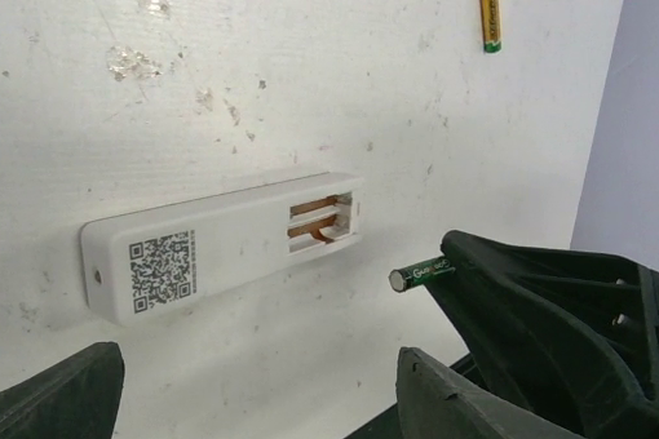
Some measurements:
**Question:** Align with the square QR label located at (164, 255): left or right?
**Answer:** Left

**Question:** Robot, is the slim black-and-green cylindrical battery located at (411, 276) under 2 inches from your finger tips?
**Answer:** No

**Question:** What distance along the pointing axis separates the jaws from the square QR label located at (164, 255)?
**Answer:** 5.3 centimetres

